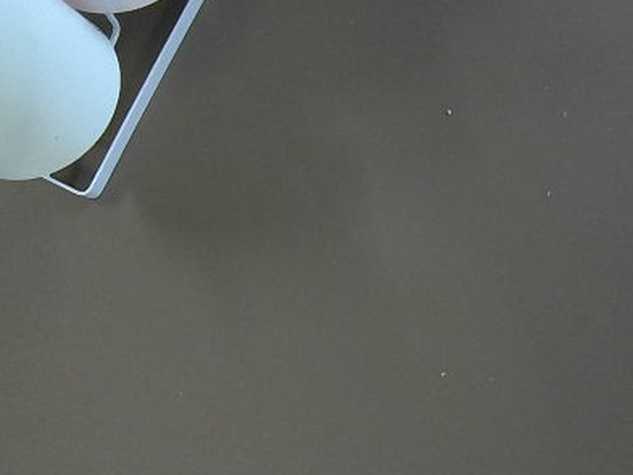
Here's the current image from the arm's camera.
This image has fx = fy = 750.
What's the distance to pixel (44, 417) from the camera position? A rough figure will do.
39 cm
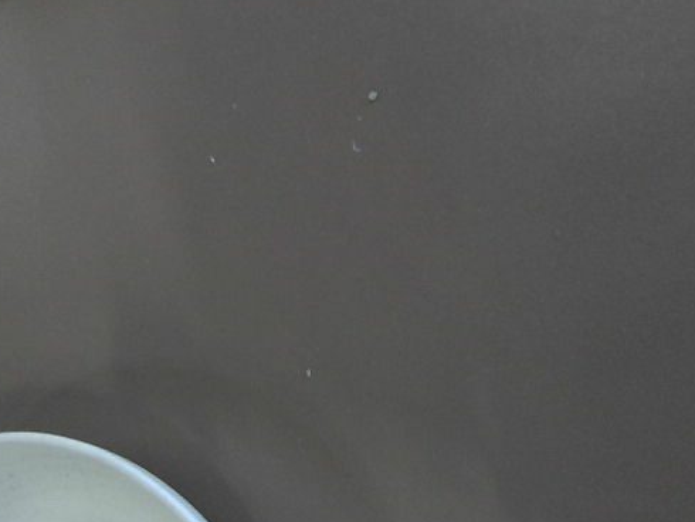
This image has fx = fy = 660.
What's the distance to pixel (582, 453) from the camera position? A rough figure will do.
19 cm
